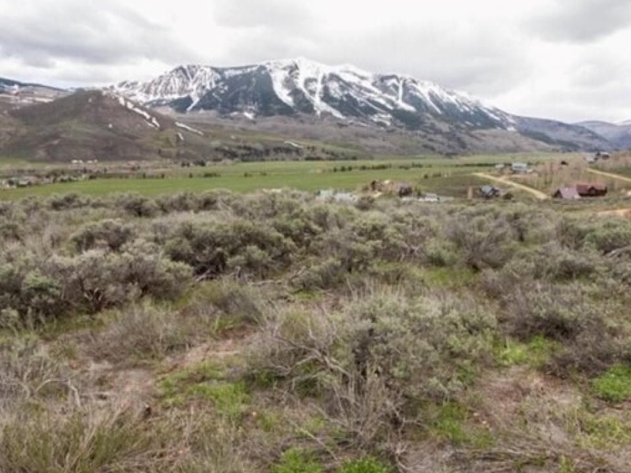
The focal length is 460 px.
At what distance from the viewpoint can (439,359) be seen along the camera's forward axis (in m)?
5.04

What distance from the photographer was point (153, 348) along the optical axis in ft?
19.9

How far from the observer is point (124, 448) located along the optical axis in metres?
3.72

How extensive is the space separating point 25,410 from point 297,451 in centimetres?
256

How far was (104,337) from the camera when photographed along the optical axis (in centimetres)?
630

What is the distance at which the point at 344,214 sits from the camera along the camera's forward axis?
14128mm

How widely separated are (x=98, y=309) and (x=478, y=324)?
6.02 m

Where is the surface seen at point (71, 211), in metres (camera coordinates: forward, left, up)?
(18.59, 9.72, 1.00)

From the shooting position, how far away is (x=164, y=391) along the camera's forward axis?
16.8 ft

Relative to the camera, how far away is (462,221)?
12.8 metres

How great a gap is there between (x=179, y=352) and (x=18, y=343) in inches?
76.8

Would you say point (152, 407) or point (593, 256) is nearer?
point (152, 407)

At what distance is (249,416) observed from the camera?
183 inches

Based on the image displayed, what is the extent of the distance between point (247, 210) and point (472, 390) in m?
10.8

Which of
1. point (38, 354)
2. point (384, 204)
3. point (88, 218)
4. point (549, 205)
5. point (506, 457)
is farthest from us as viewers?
point (549, 205)

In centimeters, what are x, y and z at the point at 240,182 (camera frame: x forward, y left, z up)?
(6917, 1118, 814)

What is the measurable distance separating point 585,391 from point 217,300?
5471 millimetres

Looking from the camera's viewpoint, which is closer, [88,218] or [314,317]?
[314,317]

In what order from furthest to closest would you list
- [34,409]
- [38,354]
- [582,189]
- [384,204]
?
[582,189] → [384,204] → [38,354] → [34,409]

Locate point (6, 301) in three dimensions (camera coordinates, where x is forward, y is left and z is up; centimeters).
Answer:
(727, 479, -101)

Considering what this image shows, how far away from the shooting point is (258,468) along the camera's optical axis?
3.84 metres

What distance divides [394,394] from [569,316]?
3.09 metres

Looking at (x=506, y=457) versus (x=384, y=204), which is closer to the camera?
(x=506, y=457)
